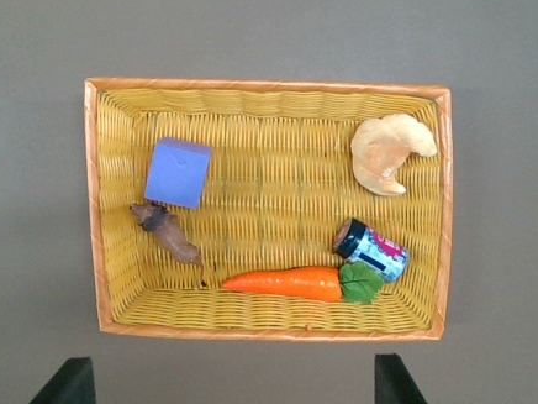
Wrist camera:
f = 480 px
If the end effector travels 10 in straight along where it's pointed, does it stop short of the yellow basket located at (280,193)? Yes.
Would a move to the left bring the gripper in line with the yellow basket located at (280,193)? No.
